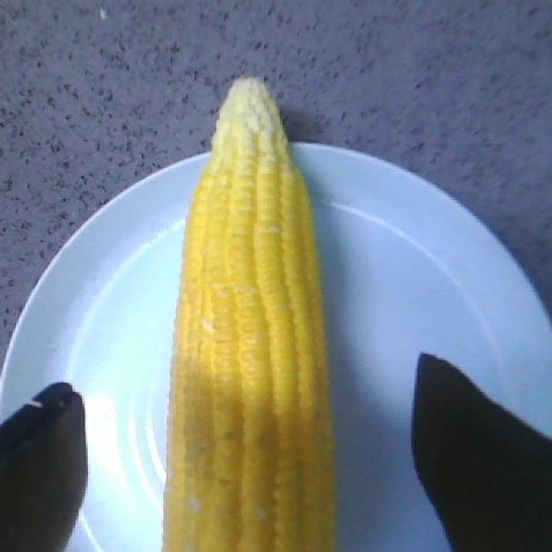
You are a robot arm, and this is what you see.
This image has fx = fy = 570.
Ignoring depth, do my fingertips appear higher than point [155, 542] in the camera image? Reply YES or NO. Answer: YES
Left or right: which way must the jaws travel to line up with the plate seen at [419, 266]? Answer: right
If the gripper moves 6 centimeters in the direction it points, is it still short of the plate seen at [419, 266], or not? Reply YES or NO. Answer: YES
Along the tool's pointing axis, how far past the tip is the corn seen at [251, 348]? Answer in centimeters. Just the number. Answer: 4
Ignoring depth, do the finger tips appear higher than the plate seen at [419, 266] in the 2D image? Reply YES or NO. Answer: NO
